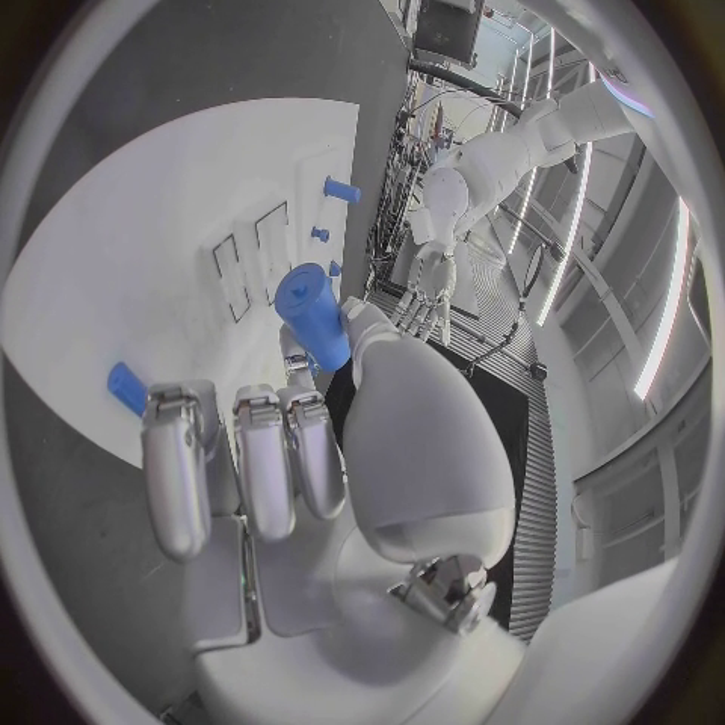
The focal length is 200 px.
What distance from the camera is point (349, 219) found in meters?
0.359

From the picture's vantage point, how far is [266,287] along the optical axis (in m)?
0.162

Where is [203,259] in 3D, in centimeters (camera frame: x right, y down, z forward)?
(-9.9, -5.3, 10.4)

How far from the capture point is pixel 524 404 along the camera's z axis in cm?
119.3

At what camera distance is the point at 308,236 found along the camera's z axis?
0.222 metres

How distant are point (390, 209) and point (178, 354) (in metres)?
0.708

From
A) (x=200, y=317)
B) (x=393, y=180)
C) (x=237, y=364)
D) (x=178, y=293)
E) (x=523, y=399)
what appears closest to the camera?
(x=178, y=293)

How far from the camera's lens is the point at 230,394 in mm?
175

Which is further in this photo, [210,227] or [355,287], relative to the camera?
[355,287]

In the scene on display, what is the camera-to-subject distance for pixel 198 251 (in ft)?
0.323

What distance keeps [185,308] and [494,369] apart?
1.603 meters

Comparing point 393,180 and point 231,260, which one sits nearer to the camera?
point 231,260

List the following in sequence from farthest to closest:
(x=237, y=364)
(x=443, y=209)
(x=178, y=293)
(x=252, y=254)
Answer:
(x=443, y=209), (x=237, y=364), (x=252, y=254), (x=178, y=293)

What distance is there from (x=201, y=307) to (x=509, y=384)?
169.5 centimetres

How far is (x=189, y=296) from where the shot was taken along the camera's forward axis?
0.103 m

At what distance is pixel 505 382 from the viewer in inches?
48.91

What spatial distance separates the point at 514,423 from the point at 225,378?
1.646 metres

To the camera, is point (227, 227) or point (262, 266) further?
point (262, 266)

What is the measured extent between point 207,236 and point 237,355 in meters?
0.095

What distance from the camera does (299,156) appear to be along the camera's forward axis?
0.151 meters

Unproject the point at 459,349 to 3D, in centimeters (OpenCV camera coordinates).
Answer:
(60.8, -5.7, 110.2)

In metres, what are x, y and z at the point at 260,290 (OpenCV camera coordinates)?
(-0.081, -0.048, 0.158)

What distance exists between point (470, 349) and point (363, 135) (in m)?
1.096
